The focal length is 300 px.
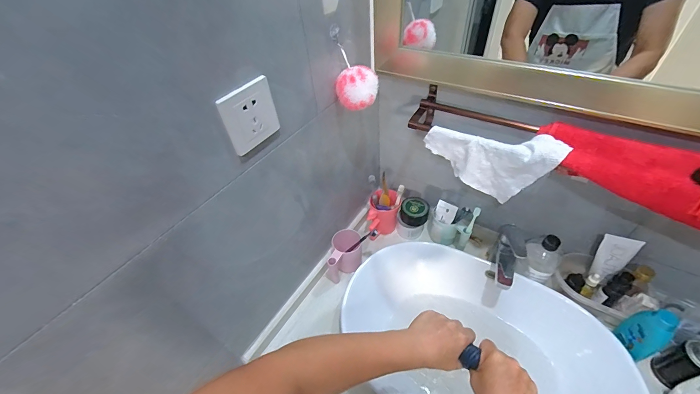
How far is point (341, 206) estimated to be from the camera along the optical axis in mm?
799

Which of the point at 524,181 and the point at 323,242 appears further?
the point at 323,242

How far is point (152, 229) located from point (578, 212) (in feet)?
2.661

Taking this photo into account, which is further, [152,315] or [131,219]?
[152,315]

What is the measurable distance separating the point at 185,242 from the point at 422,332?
0.372 metres

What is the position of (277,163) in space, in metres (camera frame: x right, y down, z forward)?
(-0.127, -0.058, 0.529)

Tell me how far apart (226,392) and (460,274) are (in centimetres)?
62.7

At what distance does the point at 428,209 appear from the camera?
82.3 centimetres

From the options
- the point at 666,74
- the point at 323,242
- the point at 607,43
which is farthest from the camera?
the point at 666,74

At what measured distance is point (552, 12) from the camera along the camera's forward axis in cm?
98.7

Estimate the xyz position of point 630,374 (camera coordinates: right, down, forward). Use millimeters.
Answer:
(514, 325, 551)

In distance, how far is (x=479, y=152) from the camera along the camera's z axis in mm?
563

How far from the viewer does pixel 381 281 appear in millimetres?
750

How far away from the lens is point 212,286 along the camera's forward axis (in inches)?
19.55

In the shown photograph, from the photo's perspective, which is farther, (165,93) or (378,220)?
(378,220)

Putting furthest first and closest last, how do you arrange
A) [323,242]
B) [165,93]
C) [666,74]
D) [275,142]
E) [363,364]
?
[666,74] → [323,242] → [275,142] → [363,364] → [165,93]

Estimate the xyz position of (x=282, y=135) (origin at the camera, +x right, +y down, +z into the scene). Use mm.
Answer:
(-116, -106, 516)

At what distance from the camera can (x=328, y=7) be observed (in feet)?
1.634

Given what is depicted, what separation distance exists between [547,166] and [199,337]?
2.152 feet

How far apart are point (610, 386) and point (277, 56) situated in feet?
2.741

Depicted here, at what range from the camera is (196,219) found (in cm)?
42.5

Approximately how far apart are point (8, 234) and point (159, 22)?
0.241 m

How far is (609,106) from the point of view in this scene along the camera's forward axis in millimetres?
976
